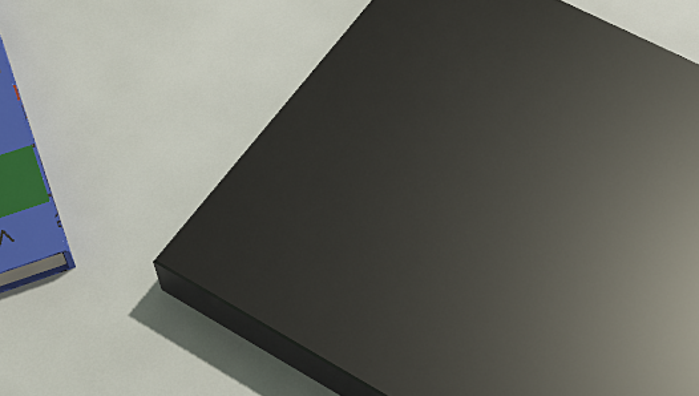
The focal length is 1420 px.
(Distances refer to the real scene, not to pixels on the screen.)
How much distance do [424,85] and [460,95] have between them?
1.3 centimetres

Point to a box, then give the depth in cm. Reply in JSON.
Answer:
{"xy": [541, 243], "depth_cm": 45.7}

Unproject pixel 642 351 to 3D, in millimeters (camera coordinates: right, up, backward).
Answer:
(90, -47, -435)

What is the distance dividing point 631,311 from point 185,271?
143mm

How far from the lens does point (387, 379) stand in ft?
1.423

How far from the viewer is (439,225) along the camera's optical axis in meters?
0.463

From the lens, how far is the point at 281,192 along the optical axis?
18.58 inches

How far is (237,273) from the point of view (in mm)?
456

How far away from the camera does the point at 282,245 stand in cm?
46.1

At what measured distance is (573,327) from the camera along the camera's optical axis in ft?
1.446

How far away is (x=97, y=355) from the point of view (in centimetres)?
46.5

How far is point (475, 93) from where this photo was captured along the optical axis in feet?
1.610

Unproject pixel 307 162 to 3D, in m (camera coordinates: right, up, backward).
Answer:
(-0.014, 0.012, -0.478)

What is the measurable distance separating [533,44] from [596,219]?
0.246ft
